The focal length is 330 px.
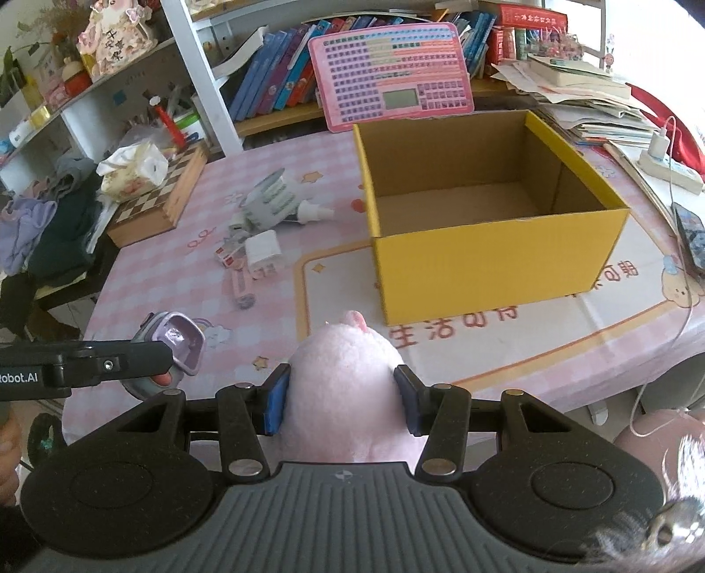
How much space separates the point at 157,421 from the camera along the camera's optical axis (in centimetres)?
7.6

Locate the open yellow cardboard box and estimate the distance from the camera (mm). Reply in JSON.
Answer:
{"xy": [485, 260], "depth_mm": 249}

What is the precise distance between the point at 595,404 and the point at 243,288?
1.128 meters

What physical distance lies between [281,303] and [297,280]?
35 mm

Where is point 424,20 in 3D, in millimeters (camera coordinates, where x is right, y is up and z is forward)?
(179, 584, 505)

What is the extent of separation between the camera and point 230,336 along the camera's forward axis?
1.156 ft

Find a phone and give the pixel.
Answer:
(692, 238)

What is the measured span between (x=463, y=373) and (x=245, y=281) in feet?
0.853

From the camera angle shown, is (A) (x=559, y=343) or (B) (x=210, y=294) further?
(B) (x=210, y=294)

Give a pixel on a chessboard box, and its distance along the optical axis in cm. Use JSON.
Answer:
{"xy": [159, 199], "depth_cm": 50.6}

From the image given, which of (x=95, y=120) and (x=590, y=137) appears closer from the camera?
(x=590, y=137)

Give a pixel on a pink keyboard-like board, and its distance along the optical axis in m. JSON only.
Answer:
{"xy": [390, 75], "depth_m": 0.559}

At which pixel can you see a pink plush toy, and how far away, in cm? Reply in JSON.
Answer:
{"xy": [344, 388], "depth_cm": 11.3}

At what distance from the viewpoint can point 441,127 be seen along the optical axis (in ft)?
1.192

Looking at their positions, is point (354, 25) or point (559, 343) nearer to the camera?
point (559, 343)

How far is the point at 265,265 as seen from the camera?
38.8 cm

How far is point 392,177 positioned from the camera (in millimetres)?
424

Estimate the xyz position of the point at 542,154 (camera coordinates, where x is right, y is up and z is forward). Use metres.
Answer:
(0.253, 0.177, 0.331)

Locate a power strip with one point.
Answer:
(670, 168)

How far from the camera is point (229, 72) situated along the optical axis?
1.789 ft

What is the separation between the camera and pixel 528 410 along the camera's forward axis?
0.256 feet

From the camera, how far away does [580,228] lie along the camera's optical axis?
0.721 feet

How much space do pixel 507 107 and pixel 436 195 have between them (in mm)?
426
